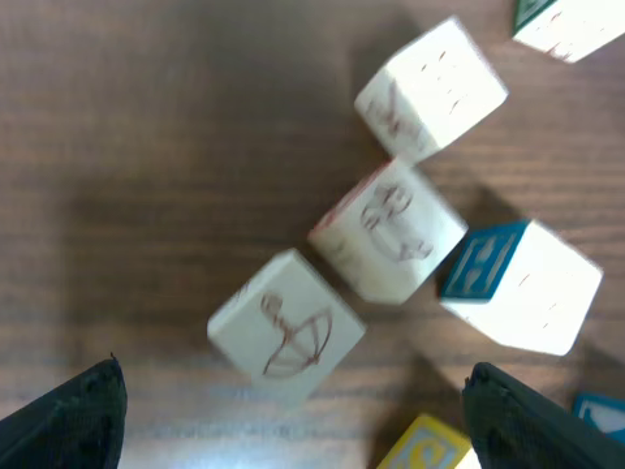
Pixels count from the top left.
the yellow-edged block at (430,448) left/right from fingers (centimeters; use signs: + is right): 4.2
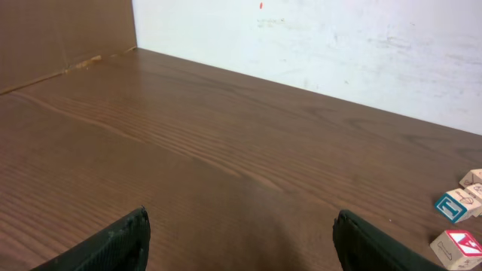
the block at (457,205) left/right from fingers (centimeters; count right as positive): 27.5
